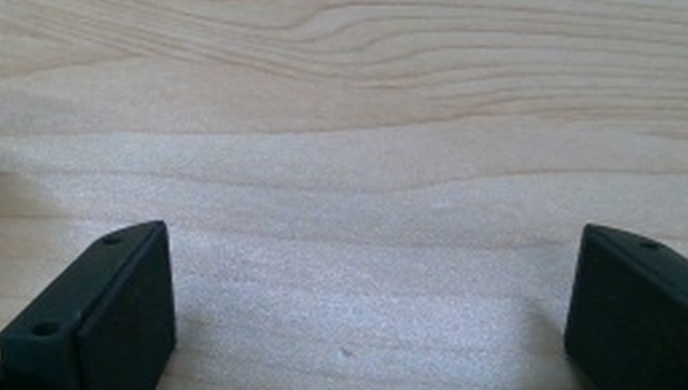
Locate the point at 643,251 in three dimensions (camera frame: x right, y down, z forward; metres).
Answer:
(0.041, 0.008, 0.080)

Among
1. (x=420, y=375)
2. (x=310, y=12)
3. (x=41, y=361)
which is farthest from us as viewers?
(x=310, y=12)

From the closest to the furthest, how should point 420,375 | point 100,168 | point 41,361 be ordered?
1. point 41,361
2. point 420,375
3. point 100,168

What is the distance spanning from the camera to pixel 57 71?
0.132 m

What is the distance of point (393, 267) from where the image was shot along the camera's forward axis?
0.108 meters

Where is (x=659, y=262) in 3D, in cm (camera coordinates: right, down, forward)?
(4.1, 0.9, 7.7)

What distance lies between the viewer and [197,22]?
142 millimetres

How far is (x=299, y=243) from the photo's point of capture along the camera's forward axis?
4.34 inches

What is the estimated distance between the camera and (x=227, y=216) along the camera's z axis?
0.113 metres

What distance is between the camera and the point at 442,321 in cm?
10.3

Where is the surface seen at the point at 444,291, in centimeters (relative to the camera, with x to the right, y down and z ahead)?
(1.8, 1.8, 10.6)

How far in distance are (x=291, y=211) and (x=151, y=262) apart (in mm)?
39

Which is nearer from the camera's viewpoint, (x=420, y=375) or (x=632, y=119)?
(x=420, y=375)

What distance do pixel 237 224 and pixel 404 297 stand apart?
0.035 metres

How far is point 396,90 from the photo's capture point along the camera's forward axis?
0.131 m

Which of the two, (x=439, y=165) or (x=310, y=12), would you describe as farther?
(x=310, y=12)

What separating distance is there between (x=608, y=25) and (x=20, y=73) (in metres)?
0.138

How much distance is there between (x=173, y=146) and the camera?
0.122m

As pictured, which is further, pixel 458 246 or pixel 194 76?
pixel 194 76

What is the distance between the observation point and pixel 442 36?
5.56 inches

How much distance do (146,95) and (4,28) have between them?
0.140 feet

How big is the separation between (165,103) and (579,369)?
98mm

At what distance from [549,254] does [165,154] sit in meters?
0.079
